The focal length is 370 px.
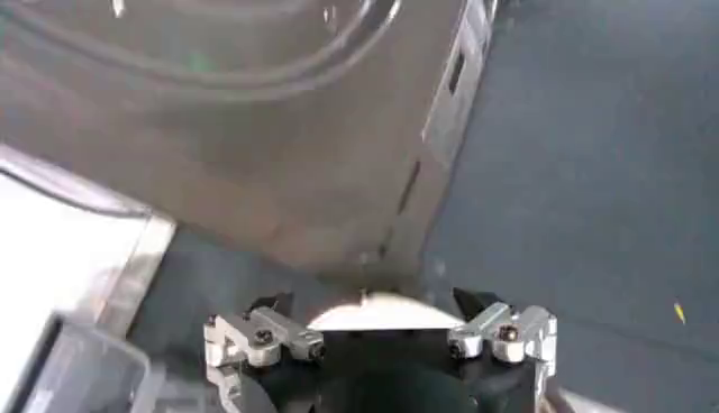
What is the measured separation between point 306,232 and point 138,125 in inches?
7.38

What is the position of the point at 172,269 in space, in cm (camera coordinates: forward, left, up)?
(97.6, 49.7, -15.5)

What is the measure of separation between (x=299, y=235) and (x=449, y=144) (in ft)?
1.044

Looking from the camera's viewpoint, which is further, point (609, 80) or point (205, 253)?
point (205, 253)

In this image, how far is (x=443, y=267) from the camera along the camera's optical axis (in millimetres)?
555

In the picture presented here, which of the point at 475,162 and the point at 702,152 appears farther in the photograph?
the point at 475,162

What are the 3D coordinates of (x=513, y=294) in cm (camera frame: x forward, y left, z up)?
(48.3, -20.0, -10.9)

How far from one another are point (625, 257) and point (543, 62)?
0.337 metres

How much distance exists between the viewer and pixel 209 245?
931mm

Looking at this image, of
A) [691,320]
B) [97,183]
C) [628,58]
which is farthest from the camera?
[628,58]

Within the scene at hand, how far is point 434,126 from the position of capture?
53.1 cm

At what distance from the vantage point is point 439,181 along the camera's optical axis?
583 mm

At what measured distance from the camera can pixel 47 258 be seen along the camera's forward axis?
80.5 cm

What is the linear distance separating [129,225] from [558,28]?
1016 millimetres

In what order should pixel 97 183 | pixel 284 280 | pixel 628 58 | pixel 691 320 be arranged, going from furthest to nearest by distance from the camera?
pixel 284 280
pixel 628 58
pixel 691 320
pixel 97 183

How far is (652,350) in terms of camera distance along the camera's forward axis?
38.5 centimetres

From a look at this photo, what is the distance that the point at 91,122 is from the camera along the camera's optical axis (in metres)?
0.232

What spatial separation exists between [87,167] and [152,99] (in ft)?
0.202

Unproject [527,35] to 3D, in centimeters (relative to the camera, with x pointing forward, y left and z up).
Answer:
(63.1, -28.6, 30.2)

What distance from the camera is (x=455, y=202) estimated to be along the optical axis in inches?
23.05

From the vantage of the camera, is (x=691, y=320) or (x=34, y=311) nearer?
(x=691, y=320)

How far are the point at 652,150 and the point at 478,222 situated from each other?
0.230m

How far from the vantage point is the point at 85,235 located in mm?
856
